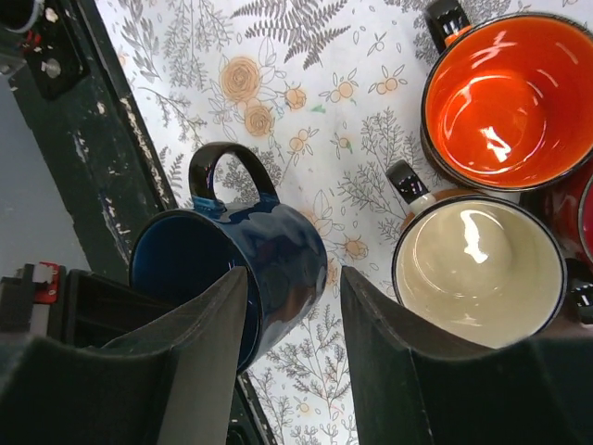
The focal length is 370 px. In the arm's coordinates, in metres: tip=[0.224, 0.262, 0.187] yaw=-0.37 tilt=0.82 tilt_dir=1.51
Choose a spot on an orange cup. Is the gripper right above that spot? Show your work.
Orange cup: pixel (507, 97)
Spot straight below the gripper: (360, 229)
Offset right in the image ≈ 0.104 m
Offset up in the image ≈ 0.097 m
Image right, in the arm's axes = (cos(yaw), sin(yaw)) = (cos(-0.37), sin(-0.37)) = (0.932, -0.362)
Image up, in the arm's axes = (-sin(yaw), cos(yaw)) = (0.362, 0.932)
Move = offset right * image right + offset up * image up = 0.104 * (0.932, -0.362) + 0.097 * (0.362, 0.932) = (0.132, 0.053) m
Goal = tip + move = (0.224, 0.262) + (0.132, 0.053) = (0.356, 0.315) m
Length of the move = sqrt(0.132^2 + 0.053^2) = 0.142 m
Lined up (within 0.02 m)? 0.142 >= 0.02, so no
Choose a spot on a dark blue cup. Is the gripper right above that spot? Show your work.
Dark blue cup: pixel (186, 249)
Spot straight below the gripper: (360, 229)
Offset right in the image ≈ -0.087 m
Offset up in the image ≈ -0.003 m
Image right, in the arm's axes = (cos(yaw), sin(yaw)) = (cos(-0.37), sin(-0.37)) = (0.932, -0.362)
Image up, in the arm's axes = (-sin(yaw), cos(yaw)) = (0.362, 0.932)
Move = offset right * image right + offset up * image up = -0.087 * (0.932, -0.362) + (-0.003) * (0.362, 0.932) = (-0.082, 0.029) m
Goal = tip + move = (0.224, 0.262) + (-0.082, 0.029) = (0.142, 0.291) m
Length of the move = sqrt((-0.082)^2 + 0.029^2) = 0.087 m
Lined up (within 0.02 m)? 0.087 >= 0.02, so no
